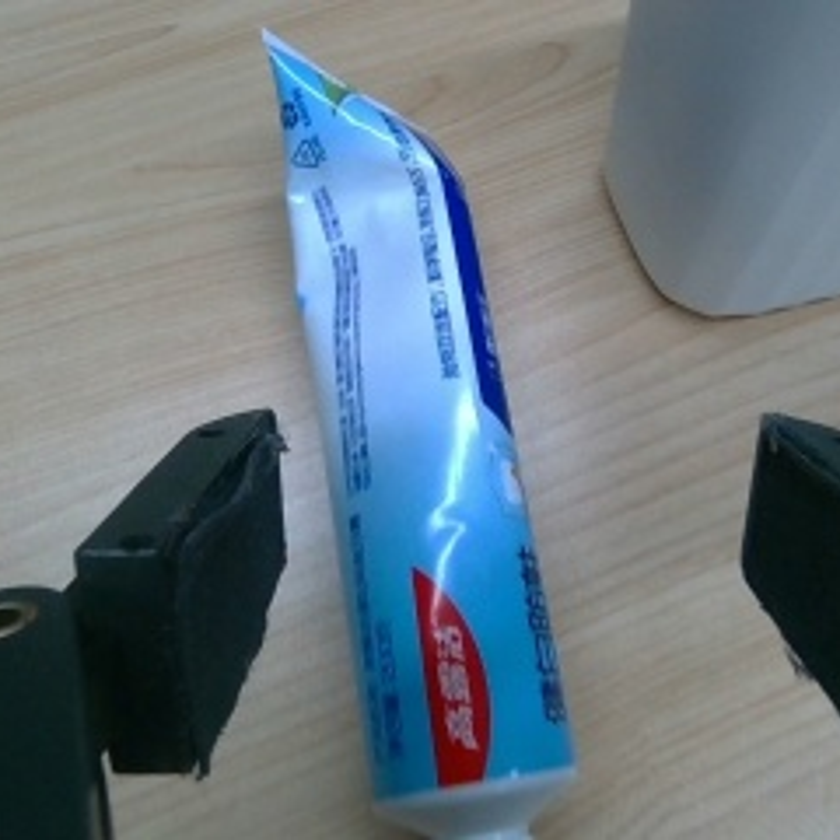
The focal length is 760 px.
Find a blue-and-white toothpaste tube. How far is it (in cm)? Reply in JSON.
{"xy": [442, 582], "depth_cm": 13.6}
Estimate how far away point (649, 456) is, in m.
0.184
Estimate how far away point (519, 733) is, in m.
0.126
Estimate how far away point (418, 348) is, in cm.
15.9
